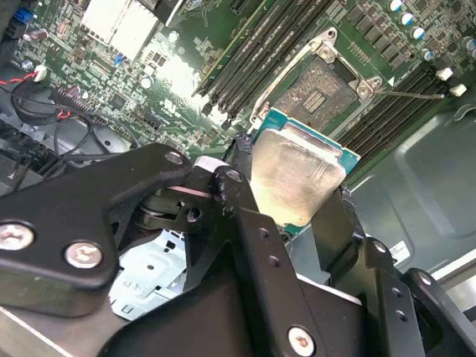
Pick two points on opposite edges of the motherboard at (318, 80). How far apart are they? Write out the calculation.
Real span ≈ 36.5 cm
Edge pixels: (45, 80), (473, 80)
Span in the image = 473 - 45 = 428 px
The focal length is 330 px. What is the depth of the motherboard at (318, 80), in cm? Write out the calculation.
Distance = focal length * real span / span in the image = 330 * 36.5 / 428 = 28.1 cm
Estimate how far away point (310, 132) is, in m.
0.139
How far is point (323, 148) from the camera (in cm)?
14.1
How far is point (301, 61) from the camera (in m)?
0.269
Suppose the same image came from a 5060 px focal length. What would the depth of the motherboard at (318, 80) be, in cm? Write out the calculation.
Distance = focal length * real span / span in the image = 5060 * 36.5 / 428 = 431.5 cm
